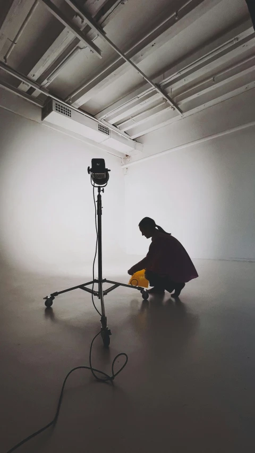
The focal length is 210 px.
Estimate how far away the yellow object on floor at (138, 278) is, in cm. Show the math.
Opposite edges: (128, 282), (148, 282)
Physical span ≈ 19.9 cm
Span in pixels = 148 − 128 = 20 px
Depth = focal length × physical span / span in pixels = 210 × 19.9 / 20 = 208.9 cm
